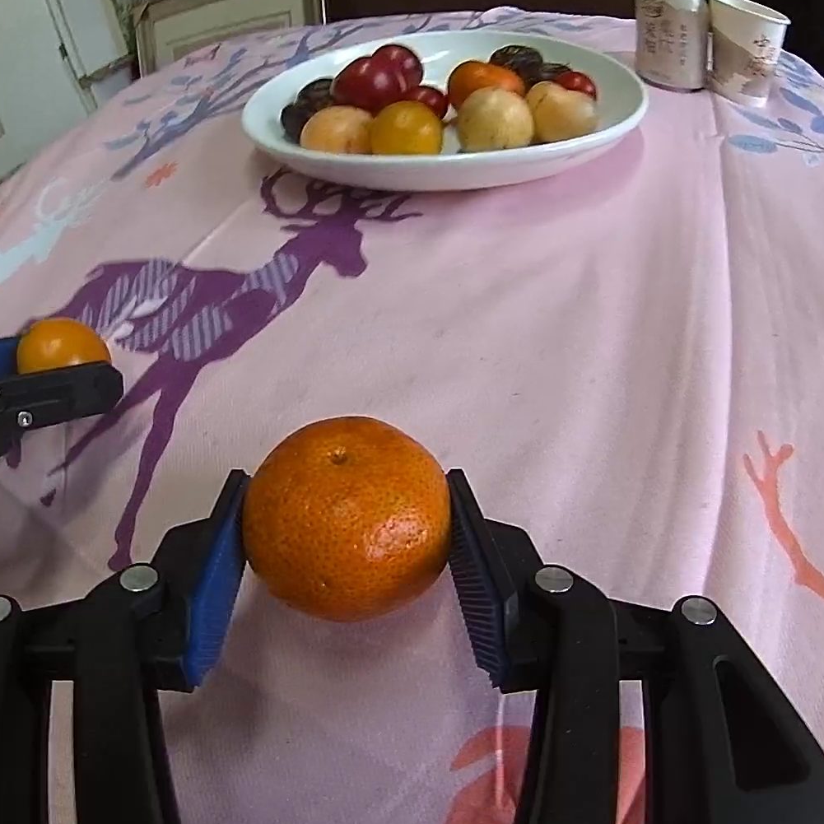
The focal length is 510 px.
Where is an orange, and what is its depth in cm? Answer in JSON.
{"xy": [347, 508], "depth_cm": 9.4}
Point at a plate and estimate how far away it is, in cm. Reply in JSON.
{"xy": [622, 95], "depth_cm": 25.2}
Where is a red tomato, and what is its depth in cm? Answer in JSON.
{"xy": [572, 81], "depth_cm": 25.9}
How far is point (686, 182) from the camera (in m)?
0.22
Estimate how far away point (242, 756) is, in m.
0.10
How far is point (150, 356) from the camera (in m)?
0.21
